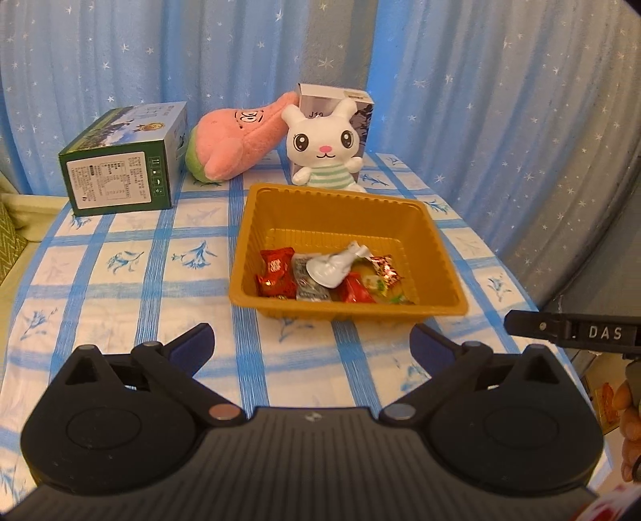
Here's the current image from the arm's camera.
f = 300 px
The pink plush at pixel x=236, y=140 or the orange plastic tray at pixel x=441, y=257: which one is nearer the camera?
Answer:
The orange plastic tray.
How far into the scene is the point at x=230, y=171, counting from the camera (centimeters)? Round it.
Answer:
Approx. 48 cm.
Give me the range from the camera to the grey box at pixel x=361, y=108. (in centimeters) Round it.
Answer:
Approx. 49 cm.
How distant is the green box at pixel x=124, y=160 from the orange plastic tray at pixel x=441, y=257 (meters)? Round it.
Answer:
Approx. 0.49 m.
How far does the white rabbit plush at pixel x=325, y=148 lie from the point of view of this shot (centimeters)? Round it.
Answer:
Approx. 45 cm.
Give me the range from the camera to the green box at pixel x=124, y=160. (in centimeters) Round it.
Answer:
Approx. 39 cm.
